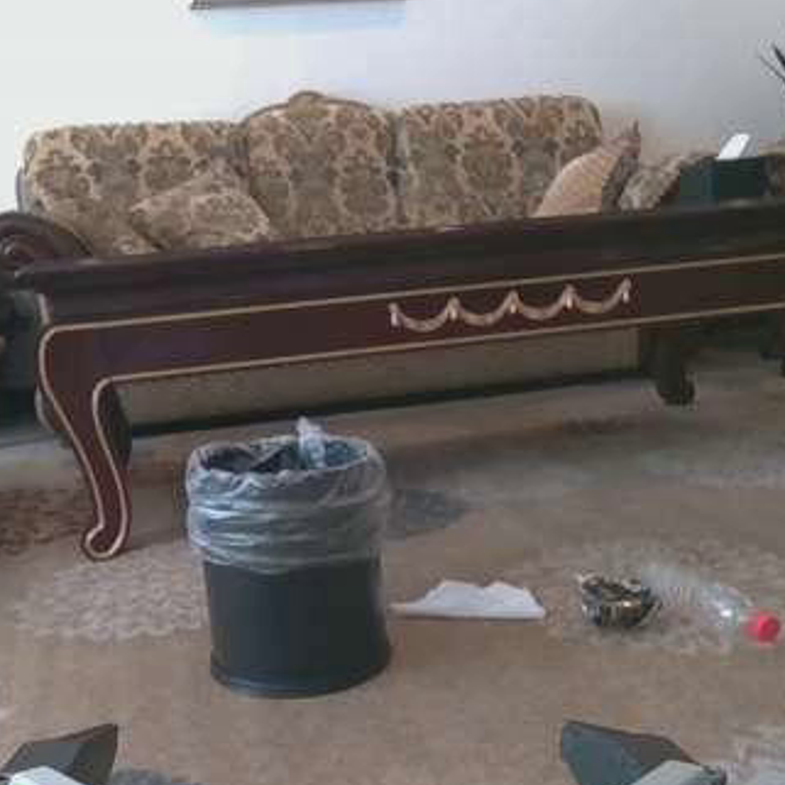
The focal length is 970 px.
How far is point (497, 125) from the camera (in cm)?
335.3
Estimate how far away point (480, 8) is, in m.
3.547
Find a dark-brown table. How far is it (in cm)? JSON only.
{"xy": [485, 294], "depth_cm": 169.9}
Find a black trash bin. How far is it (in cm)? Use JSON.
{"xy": [289, 563], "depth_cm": 106.5}
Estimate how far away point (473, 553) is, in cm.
153.3
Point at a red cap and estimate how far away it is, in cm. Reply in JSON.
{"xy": [764, 627], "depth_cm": 108.8}
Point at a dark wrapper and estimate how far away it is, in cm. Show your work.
Pixel: (619, 600)
Edge pixels: (582, 598), (657, 608)
Span in pixels = √((657 - 582)² + (608 - 598)²) = 76 px
Physical span ≈ 8.9 cm
Distance from the camera = focal length · physical span / span in pixels = 970 · 8.9 / 76 = 113.6 cm
